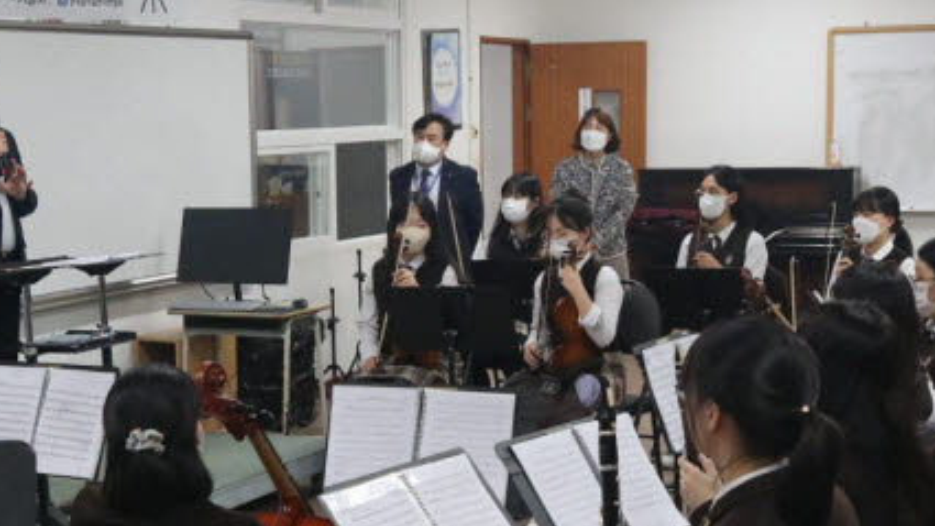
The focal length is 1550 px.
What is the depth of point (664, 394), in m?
4.176
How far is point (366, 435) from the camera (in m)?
3.580
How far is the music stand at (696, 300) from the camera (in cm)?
598.0
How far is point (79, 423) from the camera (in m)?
3.828
